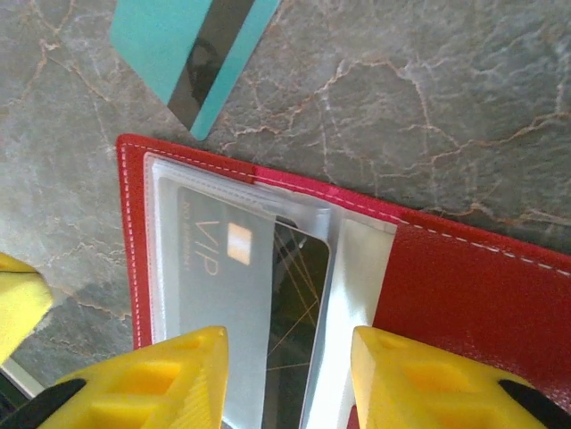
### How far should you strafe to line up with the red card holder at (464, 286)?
1.6 inches to the right, approximately.

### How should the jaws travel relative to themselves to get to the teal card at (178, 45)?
1.3 inches to the left, 2.8 inches up and 1.9 inches forward to get there.

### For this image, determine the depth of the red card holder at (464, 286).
I'd say 3.1 inches.

